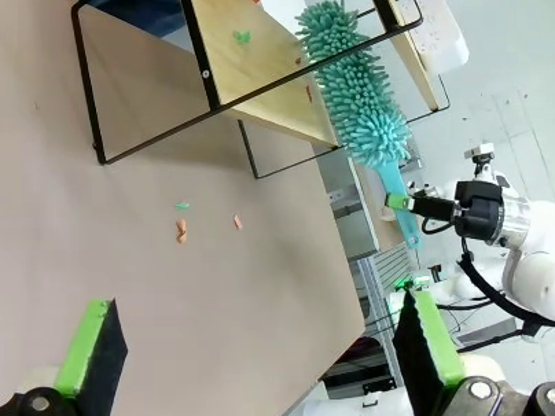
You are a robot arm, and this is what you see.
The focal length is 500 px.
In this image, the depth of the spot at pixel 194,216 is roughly sixty-six centimetres.
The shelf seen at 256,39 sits sixty-one centimetres from the camera.
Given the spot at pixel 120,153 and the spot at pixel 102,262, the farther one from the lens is the spot at pixel 120,153.
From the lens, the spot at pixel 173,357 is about fifty-three centimetres away.
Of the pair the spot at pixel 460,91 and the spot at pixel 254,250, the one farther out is the spot at pixel 460,91.
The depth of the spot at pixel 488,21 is three hundred twenty-nine centimetres.
